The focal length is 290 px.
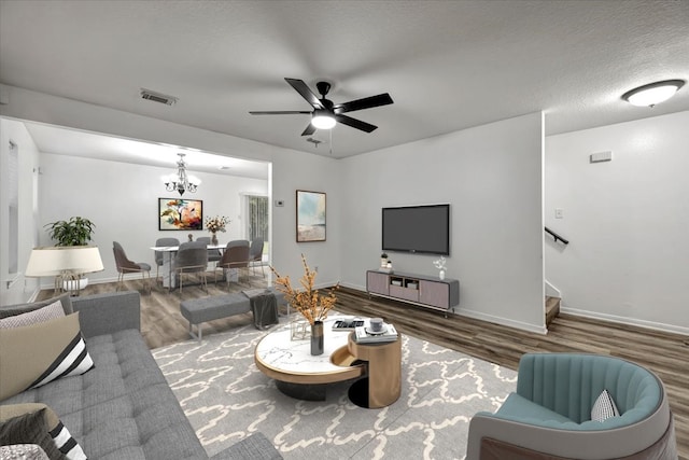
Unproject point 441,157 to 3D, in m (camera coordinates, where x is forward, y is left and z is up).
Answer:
(4.35, -1.46, 1.08)

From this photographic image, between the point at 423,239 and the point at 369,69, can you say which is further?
the point at 423,239

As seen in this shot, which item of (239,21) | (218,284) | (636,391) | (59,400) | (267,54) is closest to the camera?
(636,391)

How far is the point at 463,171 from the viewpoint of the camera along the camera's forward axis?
4117mm

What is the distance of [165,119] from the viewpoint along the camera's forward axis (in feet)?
12.1

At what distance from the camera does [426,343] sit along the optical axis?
3164 millimetres

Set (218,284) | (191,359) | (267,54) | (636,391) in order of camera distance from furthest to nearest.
1. (218,284)
2. (191,359)
3. (267,54)
4. (636,391)

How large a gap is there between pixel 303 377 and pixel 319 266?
3750mm

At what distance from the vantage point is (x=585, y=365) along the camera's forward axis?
142 cm

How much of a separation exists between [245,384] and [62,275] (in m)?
1.72

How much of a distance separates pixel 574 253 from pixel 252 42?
15.5ft

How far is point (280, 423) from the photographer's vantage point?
75.2 inches

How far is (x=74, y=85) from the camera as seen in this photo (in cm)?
280

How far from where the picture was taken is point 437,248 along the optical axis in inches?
173

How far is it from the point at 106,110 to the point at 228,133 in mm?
1401

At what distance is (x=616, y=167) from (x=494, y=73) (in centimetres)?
255

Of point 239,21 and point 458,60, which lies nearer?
point 239,21

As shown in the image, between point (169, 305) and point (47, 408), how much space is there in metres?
4.09

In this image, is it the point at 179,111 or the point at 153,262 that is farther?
the point at 153,262

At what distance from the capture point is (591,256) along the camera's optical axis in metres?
3.96

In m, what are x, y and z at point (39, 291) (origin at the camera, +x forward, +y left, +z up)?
(5.30, 5.59, -1.12)

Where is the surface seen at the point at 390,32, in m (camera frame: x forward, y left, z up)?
(2.02, -0.32, 1.37)

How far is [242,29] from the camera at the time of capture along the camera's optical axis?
6.56 feet
